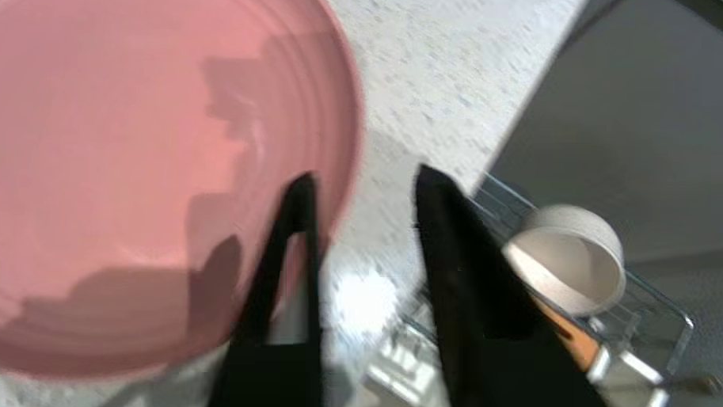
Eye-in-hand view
(1) Give the depth of the wide pink round plate at pixel <61, 138> relative to the camera.
Solution: 20.7cm
(2) Compute the depth of the speckled white counter at pixel <458, 35> in camera coordinates.
Solution: 25.3cm
(3) Find the depth of the spot at <35, 263>.
Solution: 19.3cm
(4) I need the depth offset of the spot at <382, 124> relative to the spot at <117, 335>, please.
Solution: 5.1cm
(5) How far from the camera would you say the spot at <411, 86> is?
Solution: 24.4cm
(6) How far does the camera sit from the spot at <60, 116>?
Solution: 20.9cm
(7) please estimate depth for the spot at <123, 228>
Solution: 20.4cm
